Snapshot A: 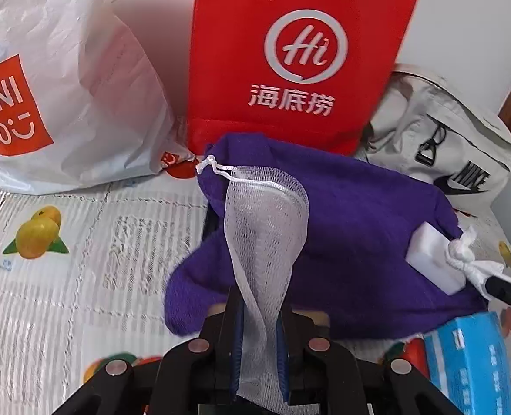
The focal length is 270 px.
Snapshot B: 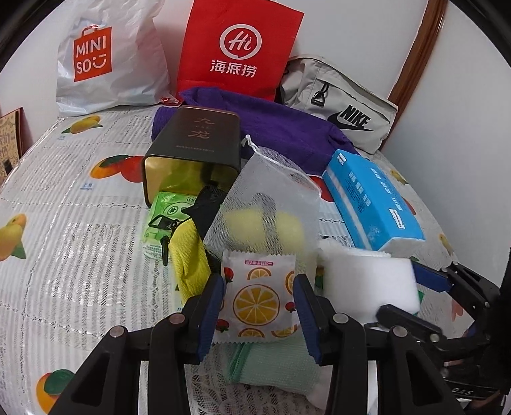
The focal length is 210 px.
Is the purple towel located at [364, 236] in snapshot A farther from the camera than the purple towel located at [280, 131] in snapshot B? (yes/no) No.
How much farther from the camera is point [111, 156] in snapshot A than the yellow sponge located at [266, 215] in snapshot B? 7.3 cm.
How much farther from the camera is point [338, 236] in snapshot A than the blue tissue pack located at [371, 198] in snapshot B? 7.1 cm.
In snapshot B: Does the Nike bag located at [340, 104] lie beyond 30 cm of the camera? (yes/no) Yes.
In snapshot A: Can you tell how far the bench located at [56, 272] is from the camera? 19.1 cm.
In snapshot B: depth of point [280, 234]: 15.5 cm.
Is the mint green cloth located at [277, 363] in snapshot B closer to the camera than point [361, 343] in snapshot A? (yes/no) Yes.
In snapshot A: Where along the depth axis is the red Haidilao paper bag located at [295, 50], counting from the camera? 23.2 cm.
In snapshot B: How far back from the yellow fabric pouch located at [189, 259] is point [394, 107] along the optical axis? 34.3 cm.
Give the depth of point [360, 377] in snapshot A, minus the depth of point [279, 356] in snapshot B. -5.0 cm.
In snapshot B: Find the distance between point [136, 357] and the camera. 5.6 cm.
